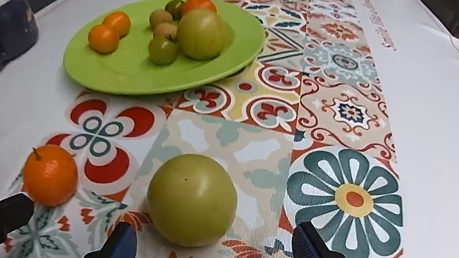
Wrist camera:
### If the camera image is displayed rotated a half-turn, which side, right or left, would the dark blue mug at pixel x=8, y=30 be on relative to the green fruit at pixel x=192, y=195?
right

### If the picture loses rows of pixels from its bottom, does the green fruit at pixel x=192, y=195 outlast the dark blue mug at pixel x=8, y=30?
no

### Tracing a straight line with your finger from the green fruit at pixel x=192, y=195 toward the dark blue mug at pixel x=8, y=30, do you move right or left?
left

